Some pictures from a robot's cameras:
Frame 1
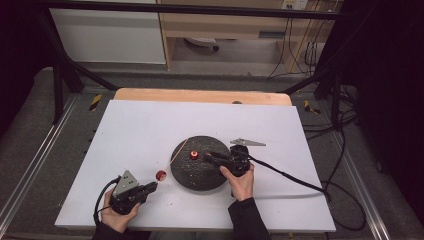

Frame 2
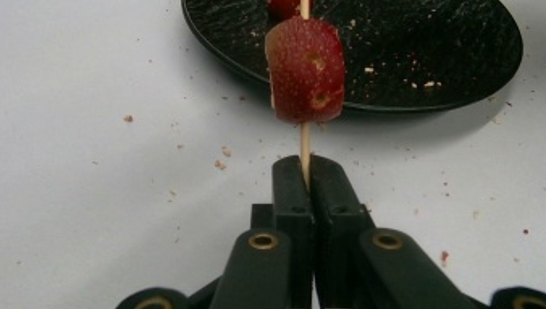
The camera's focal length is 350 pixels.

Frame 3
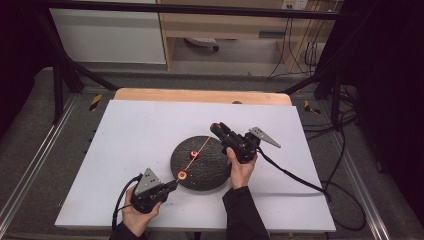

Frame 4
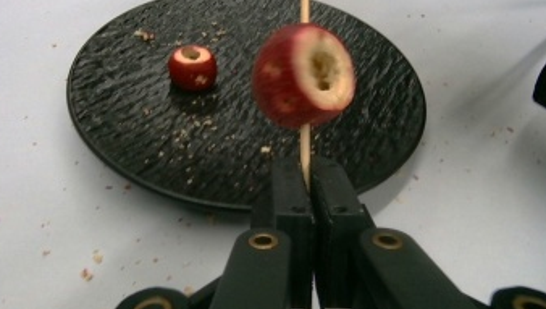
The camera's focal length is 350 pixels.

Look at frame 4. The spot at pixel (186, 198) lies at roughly 5.8 in from the camera.
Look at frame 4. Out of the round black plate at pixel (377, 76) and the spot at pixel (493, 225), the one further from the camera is the round black plate at pixel (377, 76).
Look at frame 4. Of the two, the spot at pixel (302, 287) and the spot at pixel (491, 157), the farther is the spot at pixel (491, 157).
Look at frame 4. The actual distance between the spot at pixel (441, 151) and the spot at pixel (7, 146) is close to 9.8 in.
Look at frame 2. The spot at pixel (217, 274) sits 5.1 in from the camera.
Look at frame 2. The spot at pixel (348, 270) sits 3.0 in from the camera.
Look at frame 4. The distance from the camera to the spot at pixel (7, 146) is 7.3 in.
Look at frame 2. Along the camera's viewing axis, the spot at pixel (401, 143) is 7.1 in out.
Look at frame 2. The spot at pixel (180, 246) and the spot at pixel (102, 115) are 3.3 in apart.
